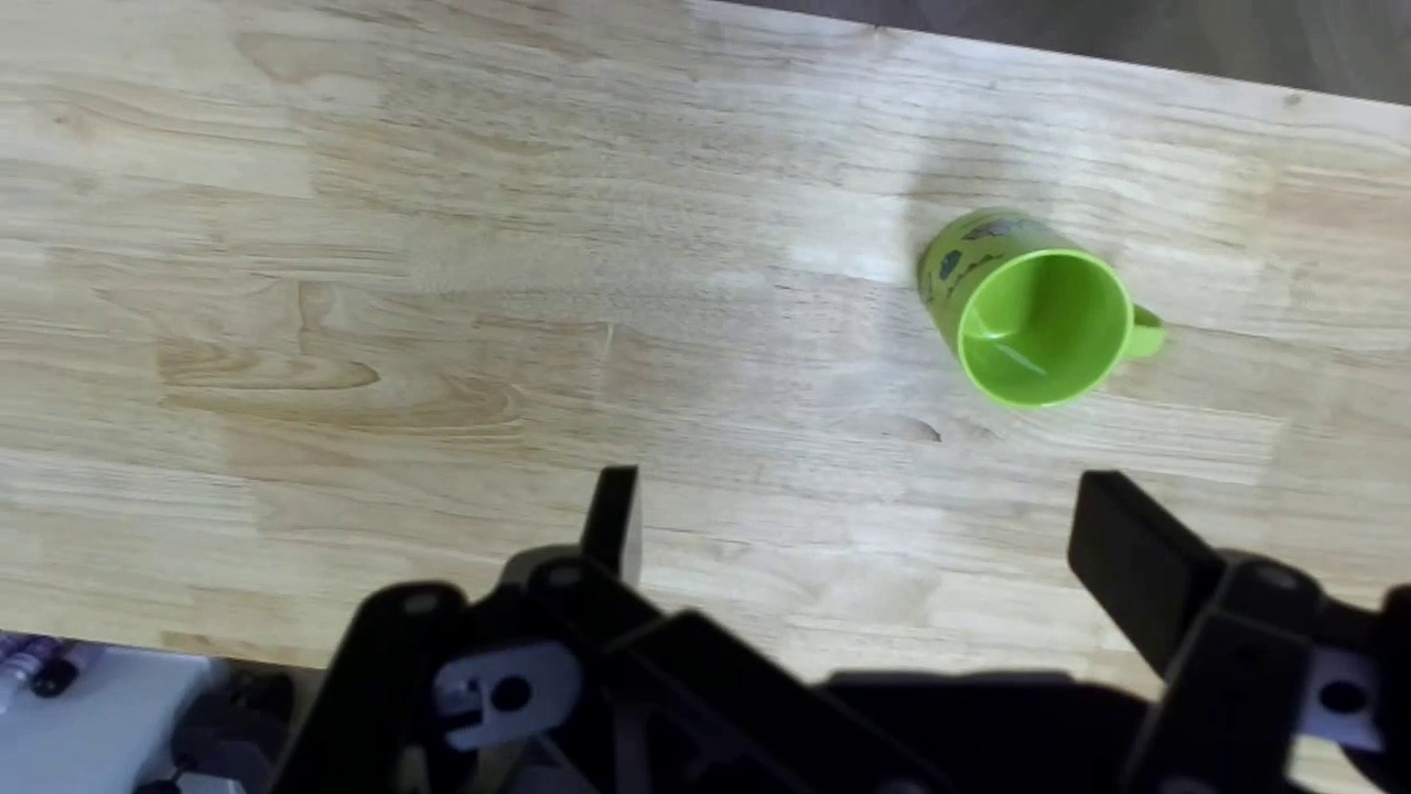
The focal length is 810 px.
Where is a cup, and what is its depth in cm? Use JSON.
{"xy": [1041, 321], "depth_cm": 48.0}
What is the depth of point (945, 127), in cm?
45.3
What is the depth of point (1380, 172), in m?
0.46
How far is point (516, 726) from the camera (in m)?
0.12
